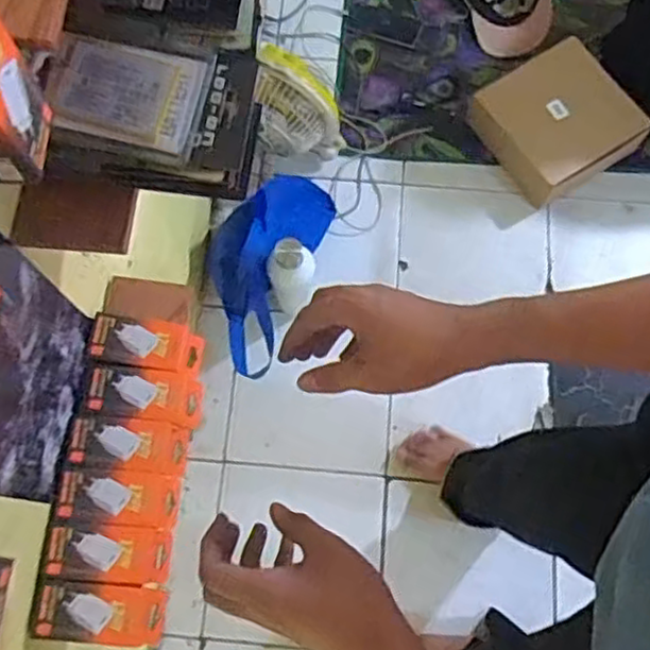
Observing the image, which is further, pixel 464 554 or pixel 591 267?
pixel 591 267

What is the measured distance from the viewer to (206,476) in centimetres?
137.0

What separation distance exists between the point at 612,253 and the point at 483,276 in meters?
0.27

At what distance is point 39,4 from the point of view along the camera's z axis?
1.496 ft

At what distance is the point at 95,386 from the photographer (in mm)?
822

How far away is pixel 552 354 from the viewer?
43.8cm

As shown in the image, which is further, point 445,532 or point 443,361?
point 445,532

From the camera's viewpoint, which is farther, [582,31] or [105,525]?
[582,31]

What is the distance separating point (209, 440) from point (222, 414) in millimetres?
55

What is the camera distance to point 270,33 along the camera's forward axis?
1673mm

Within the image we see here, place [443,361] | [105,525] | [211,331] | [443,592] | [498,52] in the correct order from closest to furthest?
1. [443,361]
2. [105,525]
3. [443,592]
4. [211,331]
5. [498,52]

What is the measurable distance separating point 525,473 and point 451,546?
0.31 meters

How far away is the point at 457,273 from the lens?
1.50m

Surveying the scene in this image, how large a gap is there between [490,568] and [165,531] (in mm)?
699

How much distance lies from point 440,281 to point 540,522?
56.4 centimetres

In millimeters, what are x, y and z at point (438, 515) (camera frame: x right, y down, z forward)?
(199, 336, 1331)

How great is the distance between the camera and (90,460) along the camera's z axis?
79.4 cm

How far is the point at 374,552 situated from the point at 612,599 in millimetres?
856

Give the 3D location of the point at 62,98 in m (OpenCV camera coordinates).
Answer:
(-0.201, -0.173, 0.560)

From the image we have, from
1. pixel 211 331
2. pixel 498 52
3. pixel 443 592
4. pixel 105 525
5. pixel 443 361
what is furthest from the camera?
pixel 498 52

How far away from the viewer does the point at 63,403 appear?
0.79 m

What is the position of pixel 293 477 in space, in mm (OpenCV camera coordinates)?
(-57, 278, 1371)

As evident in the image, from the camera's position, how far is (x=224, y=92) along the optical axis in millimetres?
583
